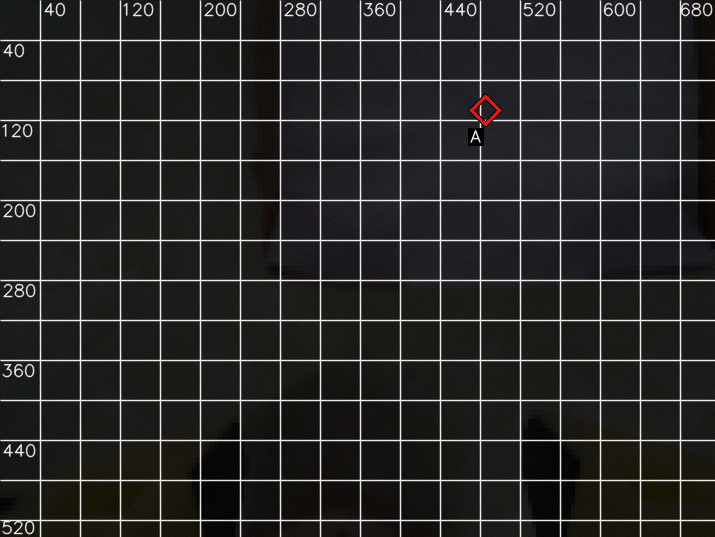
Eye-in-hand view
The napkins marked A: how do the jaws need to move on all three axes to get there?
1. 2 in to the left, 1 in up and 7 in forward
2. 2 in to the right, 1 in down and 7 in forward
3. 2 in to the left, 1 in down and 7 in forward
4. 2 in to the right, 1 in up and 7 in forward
4

